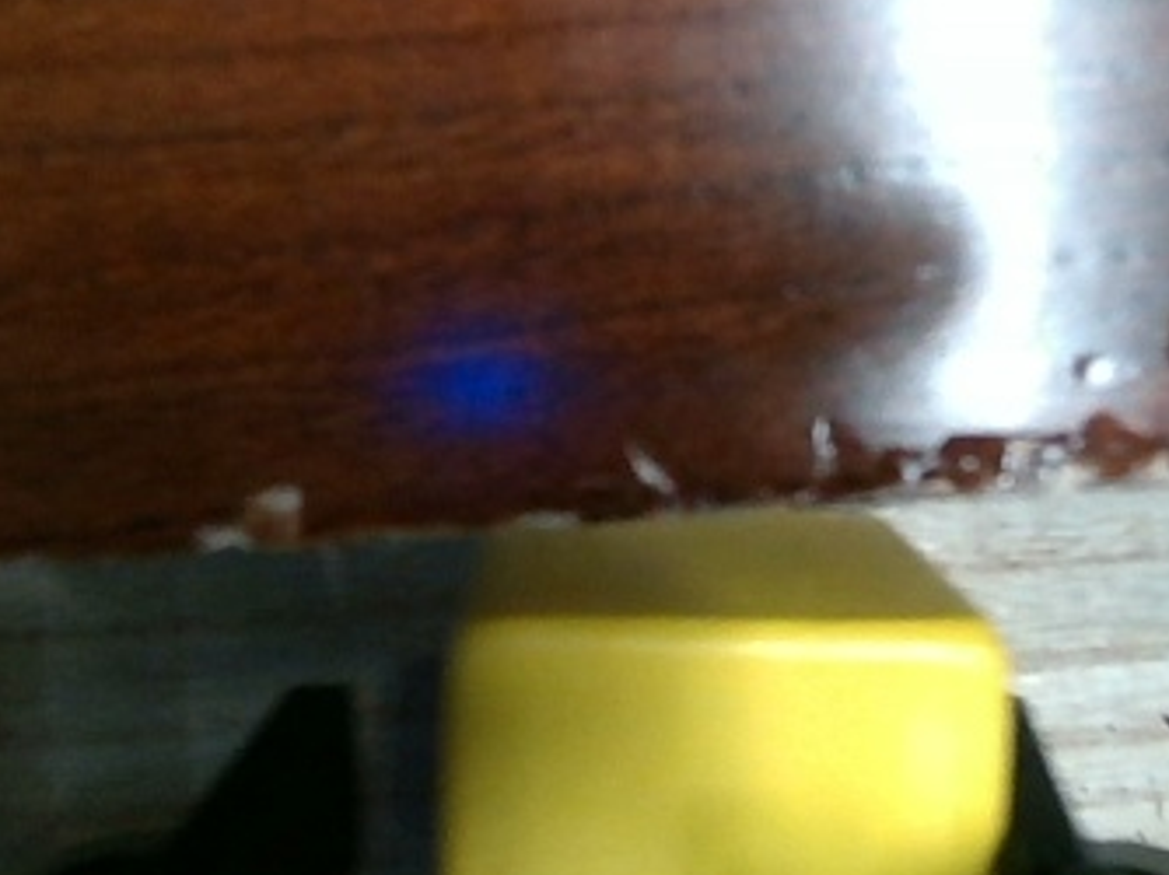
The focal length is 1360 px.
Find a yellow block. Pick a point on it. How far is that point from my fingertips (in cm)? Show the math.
Where the fingertips would meet: at (668, 754), depth ≈ 16.4 cm
Yellow block: at (729, 736), depth ≈ 11.1 cm
Forward = object depth − fingertip depth = 11.1 − 16.4 = -5.3 cm
Right of the fingertips ≈ 0.9 cm
Down from the fingertips ≈ -2.1 cm
Total distance = √(forward² + right² + down²) = √((-5.3)² + 0.9² + (-2.1)²) = 5.8 cm
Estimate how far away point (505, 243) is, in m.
0.077
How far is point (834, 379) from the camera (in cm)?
7.9
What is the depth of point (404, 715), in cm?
16.1
